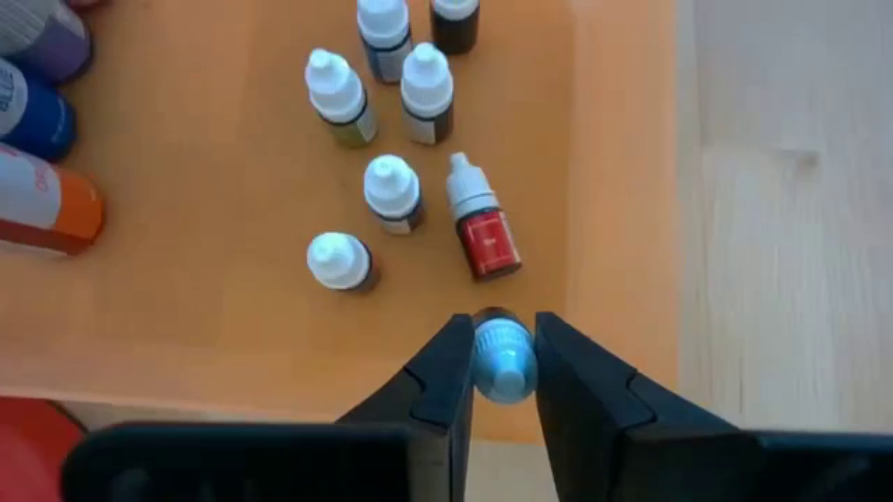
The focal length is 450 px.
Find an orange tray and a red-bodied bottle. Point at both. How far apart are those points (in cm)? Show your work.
Orange tray: at (209, 293), depth ≈ 16.7 cm
Red-bodied bottle: at (479, 221), depth ≈ 15.5 cm
Difference across the image ≈ 10.2 cm
Depth difference = 16.7 - 15.5 = 1.2 cm
Total distance = sqrt(difference across the image^2 + depth difference^2) = sqrt(10.2^2 + 1.2^2) = 10.3 cm
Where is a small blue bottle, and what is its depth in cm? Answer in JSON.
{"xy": [503, 359], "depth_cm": 8.9}
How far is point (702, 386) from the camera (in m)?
0.165
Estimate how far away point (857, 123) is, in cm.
18.4
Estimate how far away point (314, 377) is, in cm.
16.2
